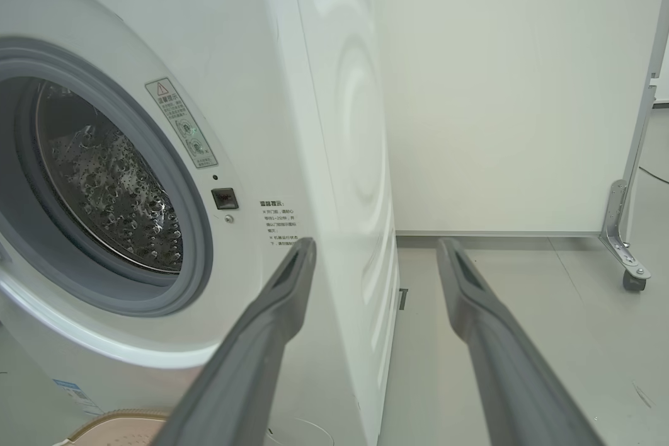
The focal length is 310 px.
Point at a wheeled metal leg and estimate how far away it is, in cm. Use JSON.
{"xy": [637, 274], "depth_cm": 72.2}
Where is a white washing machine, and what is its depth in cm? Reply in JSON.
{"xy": [175, 141], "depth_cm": 27.9}
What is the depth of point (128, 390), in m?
0.497
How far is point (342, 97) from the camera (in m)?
0.350
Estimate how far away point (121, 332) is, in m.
0.447
